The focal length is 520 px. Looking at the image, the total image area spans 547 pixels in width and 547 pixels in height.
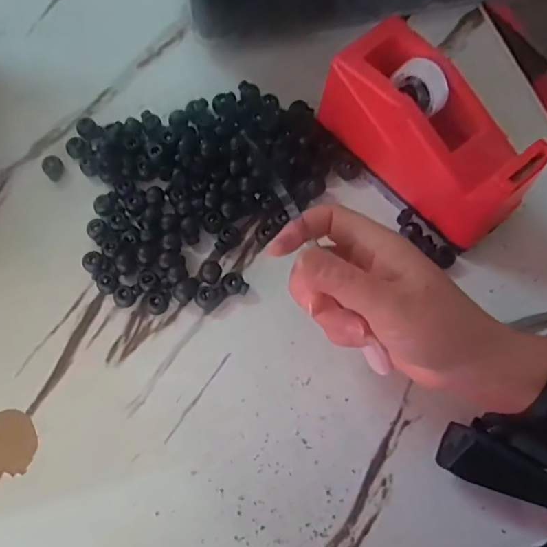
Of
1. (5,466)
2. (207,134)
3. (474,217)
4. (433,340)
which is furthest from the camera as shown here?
(207,134)

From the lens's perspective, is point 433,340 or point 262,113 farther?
point 262,113

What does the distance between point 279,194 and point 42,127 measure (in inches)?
8.05

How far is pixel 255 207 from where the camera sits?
1.272 ft

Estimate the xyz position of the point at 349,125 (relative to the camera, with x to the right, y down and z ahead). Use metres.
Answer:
(0.052, -0.103, 0.394)

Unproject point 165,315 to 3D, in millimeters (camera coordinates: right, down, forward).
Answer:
(-76, 30, 355)

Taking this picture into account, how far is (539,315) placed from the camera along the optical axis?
1.252 ft

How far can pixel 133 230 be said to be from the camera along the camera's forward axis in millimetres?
367

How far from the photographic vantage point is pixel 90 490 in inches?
11.93

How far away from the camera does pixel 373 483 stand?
321 millimetres

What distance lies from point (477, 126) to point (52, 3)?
371 mm

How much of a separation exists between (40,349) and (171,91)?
232 mm

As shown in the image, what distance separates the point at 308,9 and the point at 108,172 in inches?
7.74

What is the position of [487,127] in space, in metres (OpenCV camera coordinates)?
(0.137, -0.093, 0.374)

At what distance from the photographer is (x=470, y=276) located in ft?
1.274

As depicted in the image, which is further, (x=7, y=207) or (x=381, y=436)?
(x=7, y=207)

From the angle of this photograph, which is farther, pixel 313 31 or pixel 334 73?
pixel 313 31

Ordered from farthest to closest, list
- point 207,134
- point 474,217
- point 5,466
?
point 207,134 > point 474,217 > point 5,466

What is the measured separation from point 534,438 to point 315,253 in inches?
6.15

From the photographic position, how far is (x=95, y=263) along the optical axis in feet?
1.177

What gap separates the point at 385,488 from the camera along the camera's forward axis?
0.321 meters

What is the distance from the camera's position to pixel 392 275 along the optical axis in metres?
0.274

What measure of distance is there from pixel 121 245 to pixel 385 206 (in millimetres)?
195
